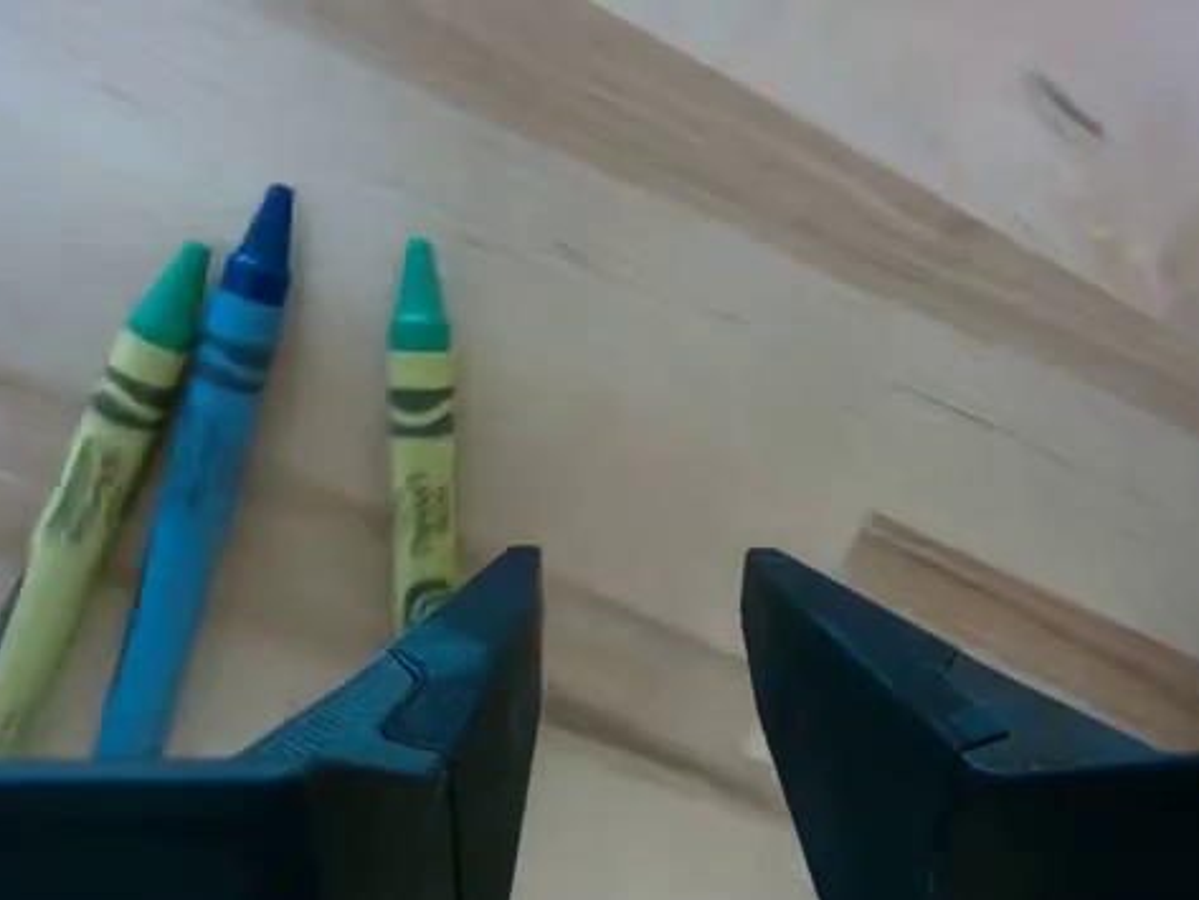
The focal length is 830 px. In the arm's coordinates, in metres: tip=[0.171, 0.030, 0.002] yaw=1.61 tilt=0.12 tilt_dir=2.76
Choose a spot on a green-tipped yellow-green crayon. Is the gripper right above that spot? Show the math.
Green-tipped yellow-green crayon: pixel (122, 419)
Going straight down, the gripper lands at: (649, 550)
Error right in the picture ≈ -0.072 m
Error up in the picture ≈ 0.021 m
Picture right, in the arm's axes = (cos(yaw), sin(yaw)) = (cos(1.61), sin(1.61)) = (-0.039, 0.999)
Picture up, in the arm's axes = (-sin(yaw), cos(yaw)) = (-0.999, -0.039)
Move = error right × picture right + error up × picture up = -0.072 × (-0.039, 0.999) + 0.021 × (-0.999, -0.039) = (-0.018, -0.073) m
Goal = tip + move = (0.171, 0.030) + (-0.018, -0.073) = (0.153, -0.043) m
Distance to move = √((-0.018)² + (-0.073)²) = 0.075 m
Lined up (within 0.02 m)? 0.075 ≥ 0.02, so no
